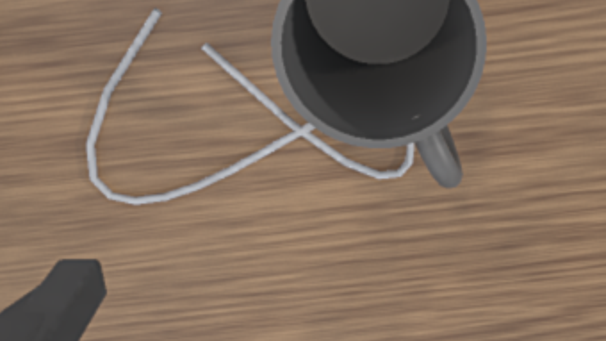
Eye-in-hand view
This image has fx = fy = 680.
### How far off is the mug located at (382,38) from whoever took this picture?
288 millimetres

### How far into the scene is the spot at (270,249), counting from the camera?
344 millimetres

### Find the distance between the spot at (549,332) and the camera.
353 millimetres

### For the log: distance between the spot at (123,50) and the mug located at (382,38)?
111 millimetres

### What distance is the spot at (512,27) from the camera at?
284 millimetres

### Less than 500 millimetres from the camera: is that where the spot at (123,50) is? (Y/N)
Y

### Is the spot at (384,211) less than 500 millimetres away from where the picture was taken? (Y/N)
Y

